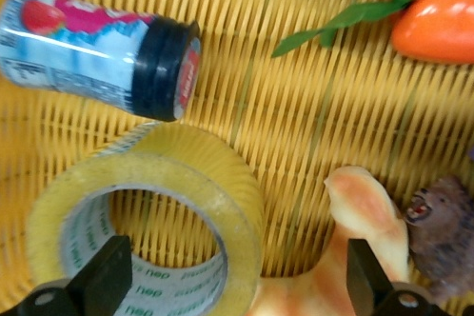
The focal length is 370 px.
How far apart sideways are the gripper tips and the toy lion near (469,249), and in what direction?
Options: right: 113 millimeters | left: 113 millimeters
right: 113 millimeters
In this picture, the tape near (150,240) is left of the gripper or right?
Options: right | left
left
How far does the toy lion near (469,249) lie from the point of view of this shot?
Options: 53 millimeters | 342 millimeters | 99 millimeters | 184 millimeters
184 millimeters
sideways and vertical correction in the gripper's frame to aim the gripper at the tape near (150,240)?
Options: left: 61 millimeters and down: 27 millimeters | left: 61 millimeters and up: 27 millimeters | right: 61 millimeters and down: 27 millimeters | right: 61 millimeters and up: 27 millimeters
left: 61 millimeters and down: 27 millimeters
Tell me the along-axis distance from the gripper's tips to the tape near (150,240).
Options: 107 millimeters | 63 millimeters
63 millimeters
